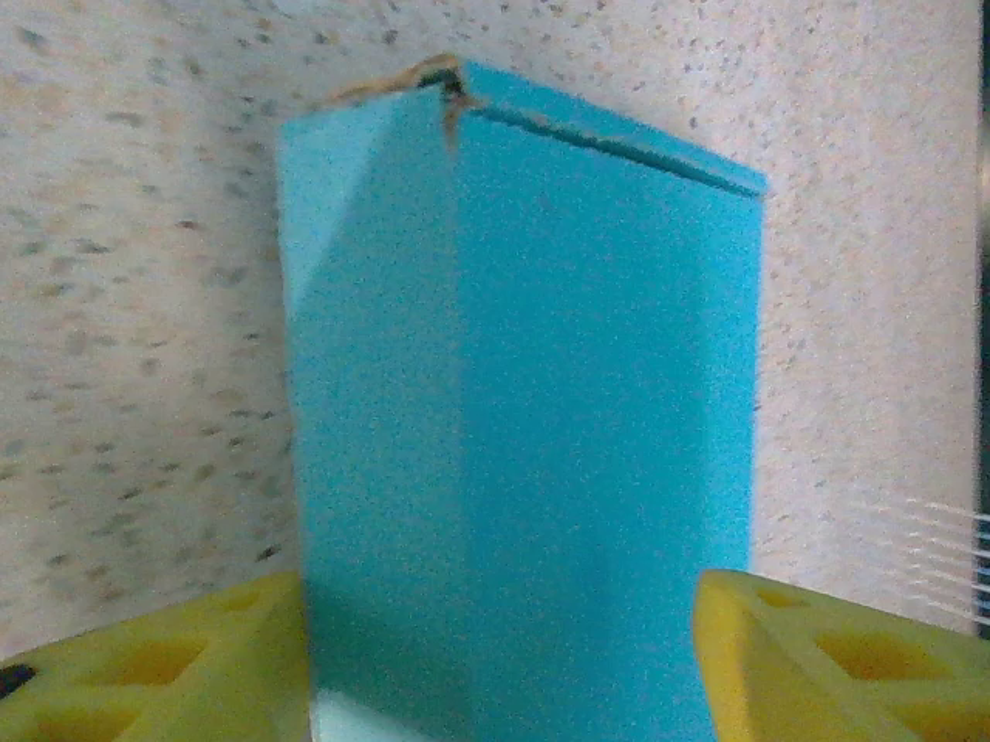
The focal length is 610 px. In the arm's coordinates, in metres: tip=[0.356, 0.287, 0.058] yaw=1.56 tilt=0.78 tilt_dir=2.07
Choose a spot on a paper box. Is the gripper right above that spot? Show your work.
Paper box: pixel (526, 433)
Going straight down, the gripper lands at: (506, 602)
Offset right in the picture ~ 0.000 m
Offset up in the picture ~ 0.027 m
Picture right, in the arm's axes = (cos(yaw), sin(yaw)) = (cos(1.56), sin(1.56)) = (0.011, 1.000)
Picture up, in the arm's axes = (-sin(yaw), cos(yaw)) = (-1.000, 0.011)
Move = offset right * picture right + offset up * picture up = 0.000 * (0.011, 1.000) + 0.027 * (-1.000, 0.011) = (-0.027, 0.000) m
New position = tip + move = (0.356, 0.287) + (-0.027, 0.000) = (0.329, 0.287) m
Distance to move = sqrt((-0.027)**2 + 0.000**2) = 0.027 m
Lined up (within 0.02 m)? 0.027 >= 0.02, so no
